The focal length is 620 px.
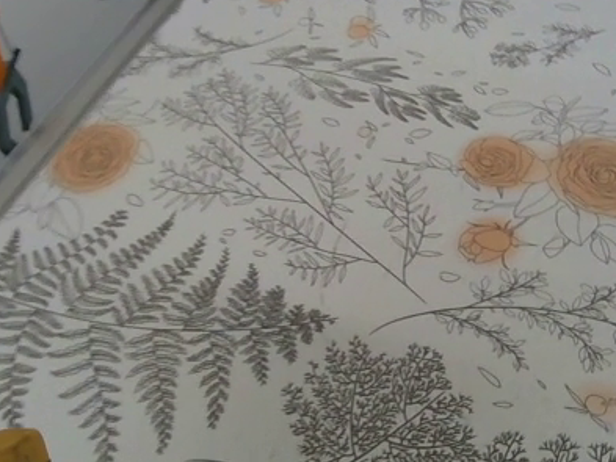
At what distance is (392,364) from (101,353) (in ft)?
0.346

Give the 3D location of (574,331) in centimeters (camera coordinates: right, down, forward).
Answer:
(9.0, 3.4, 20.5)

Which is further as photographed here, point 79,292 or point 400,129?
point 400,129

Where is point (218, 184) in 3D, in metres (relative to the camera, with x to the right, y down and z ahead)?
(-0.038, -0.020, 0.264)

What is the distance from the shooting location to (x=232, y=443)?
201 millimetres

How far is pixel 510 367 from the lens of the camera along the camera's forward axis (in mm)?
201

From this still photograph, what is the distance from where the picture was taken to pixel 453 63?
28.5 cm

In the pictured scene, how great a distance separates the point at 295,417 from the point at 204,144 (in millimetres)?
132

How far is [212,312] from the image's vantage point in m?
0.230

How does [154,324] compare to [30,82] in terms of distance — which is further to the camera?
[30,82]

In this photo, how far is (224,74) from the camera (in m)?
0.304

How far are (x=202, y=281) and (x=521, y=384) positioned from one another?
12.0 cm

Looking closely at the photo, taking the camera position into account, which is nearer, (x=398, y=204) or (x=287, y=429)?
(x=287, y=429)

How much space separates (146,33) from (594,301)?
0.259m

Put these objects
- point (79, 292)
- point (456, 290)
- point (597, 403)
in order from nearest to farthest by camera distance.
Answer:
point (597, 403), point (456, 290), point (79, 292)

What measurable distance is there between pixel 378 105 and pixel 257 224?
3.14 inches

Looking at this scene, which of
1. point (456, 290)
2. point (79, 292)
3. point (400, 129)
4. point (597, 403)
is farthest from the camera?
point (400, 129)

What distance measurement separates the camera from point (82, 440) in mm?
209

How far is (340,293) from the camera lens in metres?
0.226

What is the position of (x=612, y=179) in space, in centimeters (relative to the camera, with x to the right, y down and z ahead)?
(11.9, -2.0, 23.7)

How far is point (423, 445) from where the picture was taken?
19.1 cm

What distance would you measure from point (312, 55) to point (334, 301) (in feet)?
0.447

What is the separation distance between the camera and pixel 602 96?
26.1 cm
